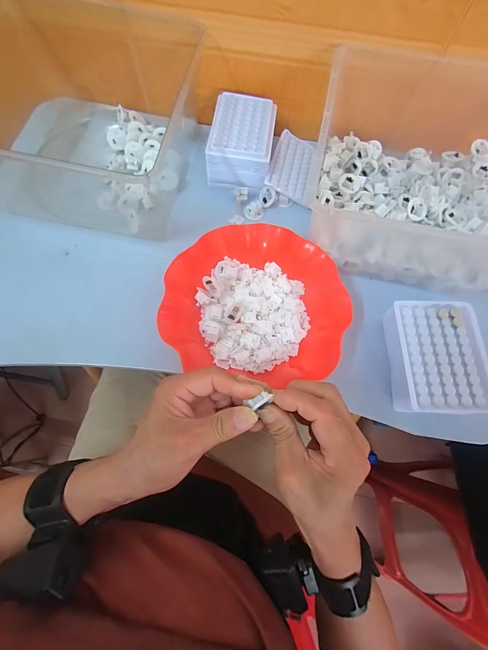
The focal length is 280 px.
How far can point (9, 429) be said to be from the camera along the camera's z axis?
1.013m

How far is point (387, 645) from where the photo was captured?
253 mm

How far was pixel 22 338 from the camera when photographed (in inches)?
14.98

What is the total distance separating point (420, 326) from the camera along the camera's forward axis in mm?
331

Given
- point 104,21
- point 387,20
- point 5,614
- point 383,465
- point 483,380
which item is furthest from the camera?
point 383,465

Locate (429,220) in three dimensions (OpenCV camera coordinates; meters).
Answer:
(0.277, -0.157, 0.412)

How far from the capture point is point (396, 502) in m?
0.975

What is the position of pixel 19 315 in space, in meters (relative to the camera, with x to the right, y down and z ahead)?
(-0.313, -0.014, 0.384)

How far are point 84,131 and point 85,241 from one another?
0.733 ft

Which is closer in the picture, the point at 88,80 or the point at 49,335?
the point at 49,335

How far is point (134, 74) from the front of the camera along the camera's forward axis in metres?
0.467

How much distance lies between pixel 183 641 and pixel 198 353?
0.811ft

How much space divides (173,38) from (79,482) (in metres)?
0.592

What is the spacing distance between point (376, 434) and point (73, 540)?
121.4 cm

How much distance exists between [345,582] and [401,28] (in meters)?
0.637

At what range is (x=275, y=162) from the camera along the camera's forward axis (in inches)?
17.53

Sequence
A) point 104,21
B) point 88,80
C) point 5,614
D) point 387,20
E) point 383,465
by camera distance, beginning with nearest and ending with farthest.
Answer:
1. point 5,614
2. point 387,20
3. point 104,21
4. point 88,80
5. point 383,465

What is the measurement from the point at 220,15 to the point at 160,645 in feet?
2.256

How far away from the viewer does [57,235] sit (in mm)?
412

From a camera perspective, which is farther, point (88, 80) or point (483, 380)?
point (88, 80)

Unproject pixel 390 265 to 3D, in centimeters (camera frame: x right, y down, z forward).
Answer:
(20.3, -8.2, 38.0)

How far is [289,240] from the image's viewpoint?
1.214 ft

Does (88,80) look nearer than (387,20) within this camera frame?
No
